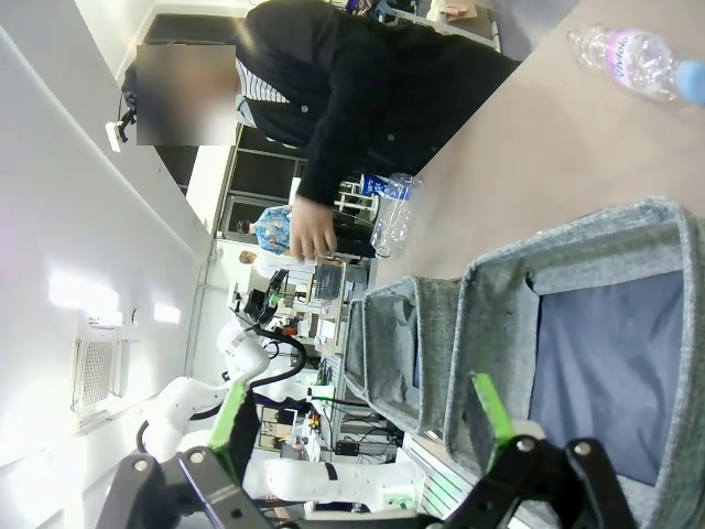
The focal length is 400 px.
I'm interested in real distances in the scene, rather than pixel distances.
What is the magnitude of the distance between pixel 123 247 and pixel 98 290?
1.735 ft

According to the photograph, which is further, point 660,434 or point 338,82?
point 338,82

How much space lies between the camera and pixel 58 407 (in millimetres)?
2070

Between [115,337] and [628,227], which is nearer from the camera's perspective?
[628,227]

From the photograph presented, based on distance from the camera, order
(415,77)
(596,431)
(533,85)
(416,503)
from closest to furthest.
(596,431)
(533,85)
(415,77)
(416,503)

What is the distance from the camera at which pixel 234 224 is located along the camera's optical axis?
557.9 cm

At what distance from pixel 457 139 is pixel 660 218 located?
57.7 cm

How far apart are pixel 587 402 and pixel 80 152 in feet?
9.525

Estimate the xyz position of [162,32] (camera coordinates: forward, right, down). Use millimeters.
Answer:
(4141, -2506, -3143)

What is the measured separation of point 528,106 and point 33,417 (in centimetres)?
281.4

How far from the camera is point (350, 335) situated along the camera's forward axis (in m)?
1.131

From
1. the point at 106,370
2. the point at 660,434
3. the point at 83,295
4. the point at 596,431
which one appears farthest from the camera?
the point at 106,370

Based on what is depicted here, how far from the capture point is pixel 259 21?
2.230 ft

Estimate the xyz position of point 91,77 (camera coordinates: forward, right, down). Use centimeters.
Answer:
(200.5, -173.0, -128.3)

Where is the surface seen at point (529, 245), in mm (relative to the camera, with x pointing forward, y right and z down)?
(317, 151, -22)

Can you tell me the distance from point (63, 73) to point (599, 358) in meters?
2.678

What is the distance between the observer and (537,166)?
0.450m

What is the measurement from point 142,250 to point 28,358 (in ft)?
6.003

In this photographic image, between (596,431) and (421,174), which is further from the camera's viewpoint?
(421,174)

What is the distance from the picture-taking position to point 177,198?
4.216 m

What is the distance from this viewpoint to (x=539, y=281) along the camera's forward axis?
1.312 feet

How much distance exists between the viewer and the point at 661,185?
0.252 meters

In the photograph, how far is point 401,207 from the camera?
1.033m
